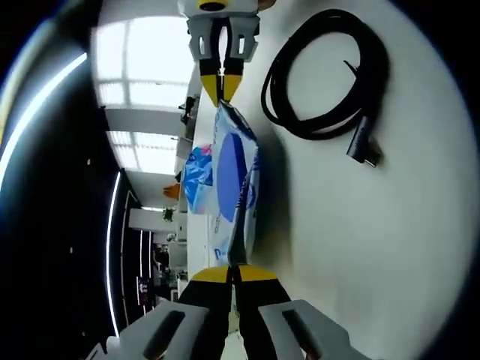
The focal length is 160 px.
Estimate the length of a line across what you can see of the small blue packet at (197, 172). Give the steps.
True size ≈ 15.5 cm
Opposite edges: (197, 145), (197, 214)
Apparent size = 214 - 145 = 69 px
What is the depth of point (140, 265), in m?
3.79
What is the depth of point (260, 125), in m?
0.19
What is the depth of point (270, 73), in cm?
13.7
